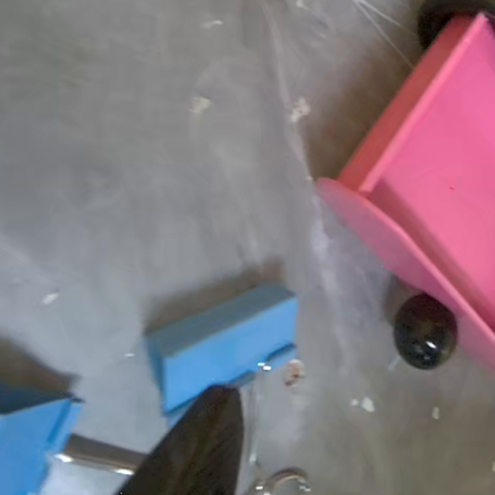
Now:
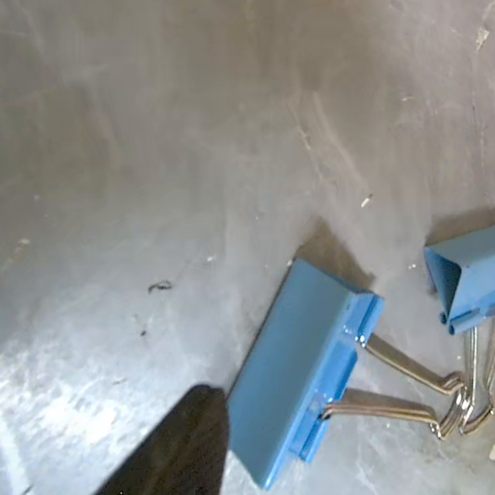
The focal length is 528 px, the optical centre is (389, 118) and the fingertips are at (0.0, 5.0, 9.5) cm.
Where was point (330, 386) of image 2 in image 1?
out of view
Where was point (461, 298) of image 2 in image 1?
[176, 386]
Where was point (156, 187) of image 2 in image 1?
out of view
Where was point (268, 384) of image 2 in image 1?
out of view
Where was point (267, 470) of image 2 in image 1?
out of view
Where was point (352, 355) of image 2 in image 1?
[44, 468]
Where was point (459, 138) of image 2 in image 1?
[179, 213]
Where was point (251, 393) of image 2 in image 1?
out of view
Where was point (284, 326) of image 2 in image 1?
out of view
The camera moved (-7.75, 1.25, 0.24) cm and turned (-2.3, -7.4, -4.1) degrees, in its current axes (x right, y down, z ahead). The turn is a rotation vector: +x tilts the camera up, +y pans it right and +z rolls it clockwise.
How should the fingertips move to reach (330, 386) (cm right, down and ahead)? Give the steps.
In image 1: out of view, so can't triangulate
Depth by eye ≈ 15.6 cm
Right of the camera ≈ -1.7 cm
Down from the camera ≈ 7.4 cm
From the fingertips = (right, down, depth) − fingertips = (-1.7, 7.4, 15.6) − (0.0, 5.0, 9.5) = (-1.7, 2.4, 6.1) cm
Between the fingers? no
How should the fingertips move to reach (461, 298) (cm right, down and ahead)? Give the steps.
In image 1: (176, 386)
Lens distortion: small
Corrected for the turn = (176, 386) rotated by (2.3, 7.4, 4.1) degrees = (238, 337)
Shift in x = 238 − 461 = -223 px
Pixels from centre = 238 − 389 = -151 px
Depth = (focal length × move right − pixels from centre × move ahead) / shift = (528 × (-7.75) − (-151) × 0.24) / (-223) = (-4092 − (-36.24)) / (-223) = -4055.76 / (-223) = 18.2 cm
Right of the camera ≈ 2.5 cm
Down from the camera ≈ 5.8 cm
From the fingertips = (right, down, depth) − fingertips = (2.5, 5.8, 18.2) − (0.0, 5.0, 9.5) = (2.5, 0.8, 8.7) cm
Between the fingers? no
